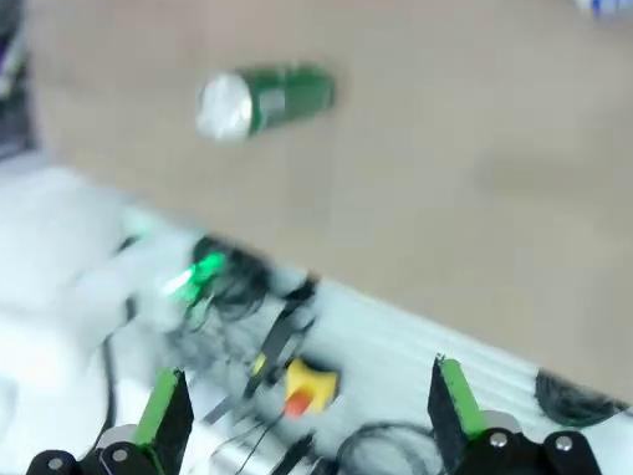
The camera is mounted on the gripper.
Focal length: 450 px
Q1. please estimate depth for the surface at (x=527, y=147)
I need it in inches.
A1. Roughly 13.1in.

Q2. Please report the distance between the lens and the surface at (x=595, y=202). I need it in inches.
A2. 12.6in.

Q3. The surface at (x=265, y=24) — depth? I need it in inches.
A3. It's about 15.8in away.

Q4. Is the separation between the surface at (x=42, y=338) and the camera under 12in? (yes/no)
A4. No

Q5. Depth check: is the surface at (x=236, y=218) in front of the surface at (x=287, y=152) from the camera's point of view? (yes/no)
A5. No

